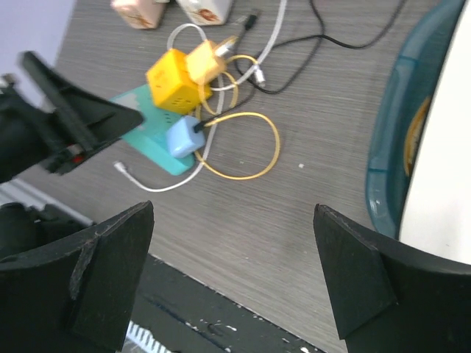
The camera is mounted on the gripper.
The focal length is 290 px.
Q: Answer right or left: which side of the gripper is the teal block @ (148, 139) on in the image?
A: left
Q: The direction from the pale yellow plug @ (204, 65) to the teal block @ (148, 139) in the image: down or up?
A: down
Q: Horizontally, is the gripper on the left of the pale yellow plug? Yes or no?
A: no
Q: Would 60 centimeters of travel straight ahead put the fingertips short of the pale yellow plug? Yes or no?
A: no
